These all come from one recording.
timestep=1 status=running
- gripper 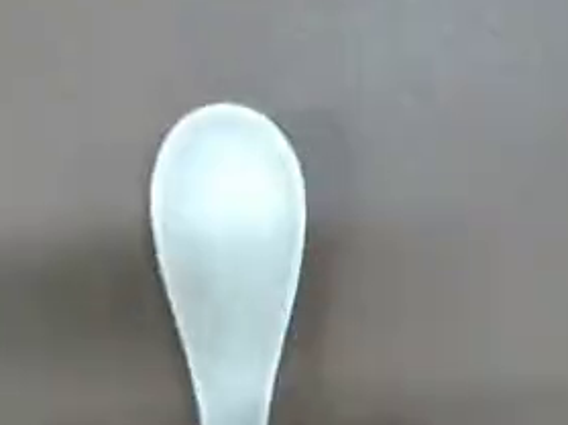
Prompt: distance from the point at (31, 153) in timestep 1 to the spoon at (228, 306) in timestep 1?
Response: 2.4 inches

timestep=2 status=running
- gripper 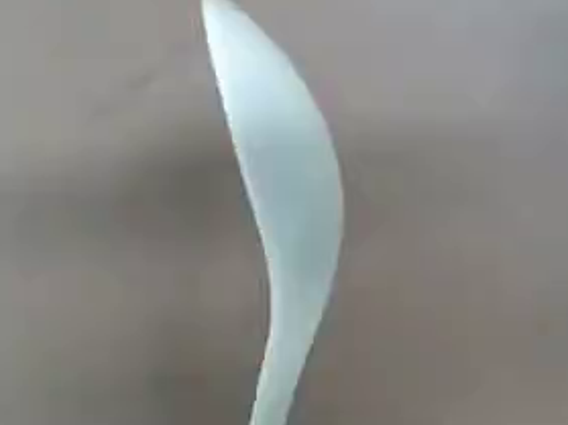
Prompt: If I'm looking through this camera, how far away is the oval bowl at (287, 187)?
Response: 5.6 inches

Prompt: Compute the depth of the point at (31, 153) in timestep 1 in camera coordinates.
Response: 7.7 inches

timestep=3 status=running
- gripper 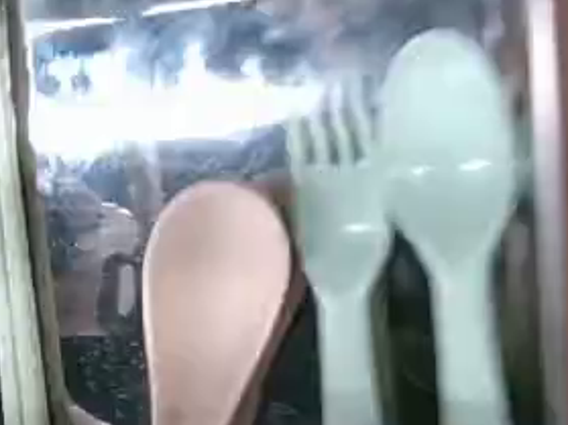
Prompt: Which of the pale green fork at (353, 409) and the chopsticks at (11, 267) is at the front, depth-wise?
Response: the pale green fork

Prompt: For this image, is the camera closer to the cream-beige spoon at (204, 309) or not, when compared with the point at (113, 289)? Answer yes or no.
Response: yes

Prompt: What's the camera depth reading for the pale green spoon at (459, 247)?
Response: 7.6 inches

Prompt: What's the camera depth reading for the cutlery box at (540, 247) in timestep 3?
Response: 7.4 inches

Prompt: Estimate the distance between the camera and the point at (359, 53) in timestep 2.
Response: 8.9 inches

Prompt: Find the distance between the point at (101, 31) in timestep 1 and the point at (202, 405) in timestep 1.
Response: 3.7 inches

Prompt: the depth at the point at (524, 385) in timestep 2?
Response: 9.3 inches

